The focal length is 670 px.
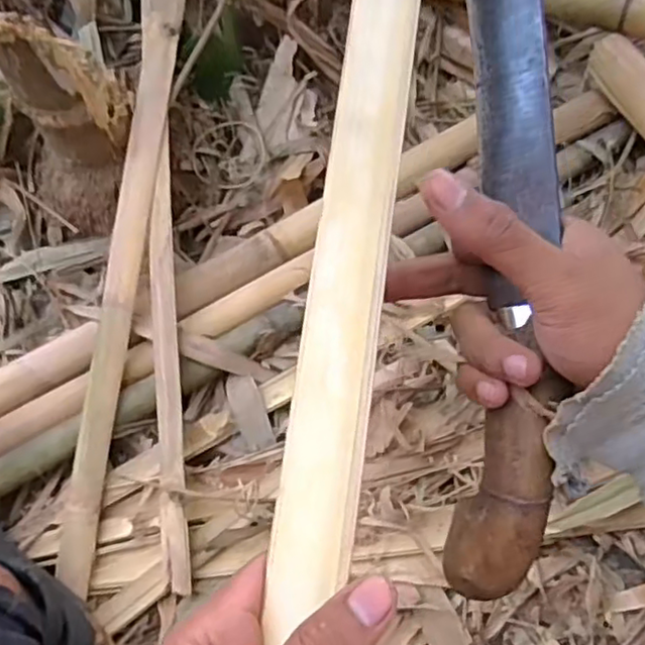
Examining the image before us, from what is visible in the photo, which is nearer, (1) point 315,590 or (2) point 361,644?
(2) point 361,644

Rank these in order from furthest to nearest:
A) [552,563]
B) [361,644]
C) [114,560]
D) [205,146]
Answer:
[205,146] > [114,560] > [552,563] > [361,644]

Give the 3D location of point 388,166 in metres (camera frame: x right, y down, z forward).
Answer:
(0.026, -0.059, 0.257)

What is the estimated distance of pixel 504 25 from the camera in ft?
0.981

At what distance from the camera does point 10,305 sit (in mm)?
902

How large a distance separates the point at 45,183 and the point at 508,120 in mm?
770

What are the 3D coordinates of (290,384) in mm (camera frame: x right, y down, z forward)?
(-32, 71, 775)

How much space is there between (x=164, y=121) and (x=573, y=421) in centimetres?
70.8

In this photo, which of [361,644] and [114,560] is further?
[114,560]

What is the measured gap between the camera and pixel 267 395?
76.8 cm

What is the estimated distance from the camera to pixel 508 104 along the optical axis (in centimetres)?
29.2

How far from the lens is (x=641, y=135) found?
2.761 ft

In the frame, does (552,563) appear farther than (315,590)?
Yes

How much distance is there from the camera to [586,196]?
33.06 inches

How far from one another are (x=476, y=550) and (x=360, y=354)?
104 millimetres

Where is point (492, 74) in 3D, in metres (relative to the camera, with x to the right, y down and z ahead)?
(0.078, -0.112, 0.299)

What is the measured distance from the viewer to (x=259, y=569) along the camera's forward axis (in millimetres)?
235

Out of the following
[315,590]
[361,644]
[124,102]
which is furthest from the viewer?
[124,102]

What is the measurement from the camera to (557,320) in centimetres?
23.0

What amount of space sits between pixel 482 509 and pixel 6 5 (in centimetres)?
100.9

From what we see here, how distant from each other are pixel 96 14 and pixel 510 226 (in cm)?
88.3

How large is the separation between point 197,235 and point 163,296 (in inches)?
6.36

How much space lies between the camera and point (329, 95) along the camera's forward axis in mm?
941
